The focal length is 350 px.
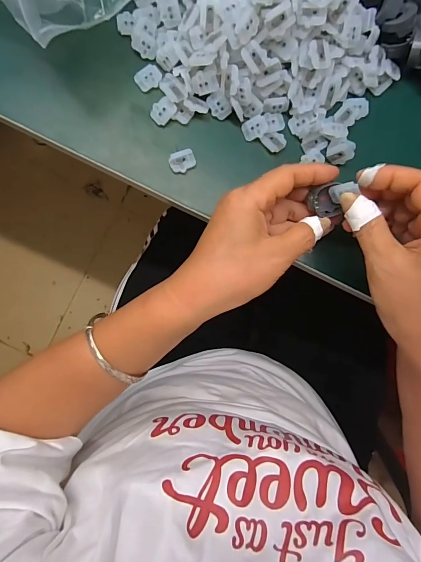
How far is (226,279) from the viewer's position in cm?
23.0

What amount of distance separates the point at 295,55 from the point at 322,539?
1.151 feet

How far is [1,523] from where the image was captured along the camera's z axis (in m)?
0.204

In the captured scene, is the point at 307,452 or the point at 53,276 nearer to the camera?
the point at 307,452

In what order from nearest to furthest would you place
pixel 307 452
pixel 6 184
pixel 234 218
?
pixel 234 218 < pixel 307 452 < pixel 6 184

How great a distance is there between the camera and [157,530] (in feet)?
0.669

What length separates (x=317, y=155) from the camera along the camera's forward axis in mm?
307

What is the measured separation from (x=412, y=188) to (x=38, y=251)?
1.001 meters

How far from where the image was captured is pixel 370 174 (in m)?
0.244

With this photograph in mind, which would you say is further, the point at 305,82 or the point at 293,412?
the point at 293,412

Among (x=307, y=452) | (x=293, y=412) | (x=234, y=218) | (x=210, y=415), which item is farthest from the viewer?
(x=293, y=412)

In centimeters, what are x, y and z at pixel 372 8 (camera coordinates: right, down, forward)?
(13.6, -22.8, 29.4)

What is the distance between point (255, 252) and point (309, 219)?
6.2cm

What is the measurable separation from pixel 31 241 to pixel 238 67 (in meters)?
0.906

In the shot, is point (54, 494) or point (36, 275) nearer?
point (54, 494)

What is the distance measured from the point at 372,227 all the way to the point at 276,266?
0.073 metres

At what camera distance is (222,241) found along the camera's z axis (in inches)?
9.23

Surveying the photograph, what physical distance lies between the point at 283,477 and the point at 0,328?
3.259 ft

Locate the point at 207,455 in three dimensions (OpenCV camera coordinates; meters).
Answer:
(-0.002, 0.124, 0.250)

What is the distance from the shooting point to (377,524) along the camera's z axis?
228mm

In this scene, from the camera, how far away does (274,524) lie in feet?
0.767

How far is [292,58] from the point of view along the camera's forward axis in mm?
283

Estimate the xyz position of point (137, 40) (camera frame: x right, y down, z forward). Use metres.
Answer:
(-0.062, -0.204, 0.298)
